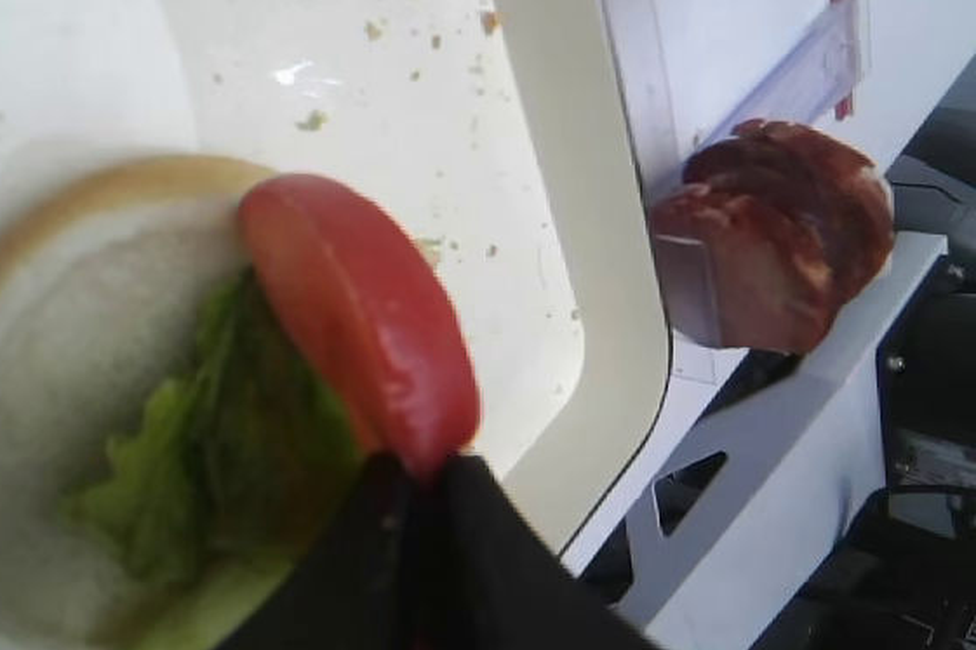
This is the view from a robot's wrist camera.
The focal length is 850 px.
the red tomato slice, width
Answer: roughly 2.3cm
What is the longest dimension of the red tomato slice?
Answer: roughly 4.9cm
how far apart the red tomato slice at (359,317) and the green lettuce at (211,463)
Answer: roughly 3.9cm
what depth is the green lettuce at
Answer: roughly 13.3cm
